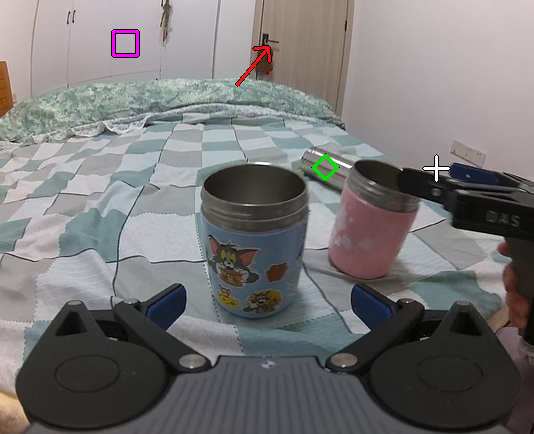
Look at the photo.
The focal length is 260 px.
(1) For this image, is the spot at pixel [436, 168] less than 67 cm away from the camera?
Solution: nope
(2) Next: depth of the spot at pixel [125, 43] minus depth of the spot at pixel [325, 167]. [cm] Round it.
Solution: 103
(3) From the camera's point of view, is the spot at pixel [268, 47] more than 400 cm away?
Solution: nope
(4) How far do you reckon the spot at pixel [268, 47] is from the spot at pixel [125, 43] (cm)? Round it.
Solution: 119
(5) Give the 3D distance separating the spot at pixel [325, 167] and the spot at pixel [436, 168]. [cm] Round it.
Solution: 139
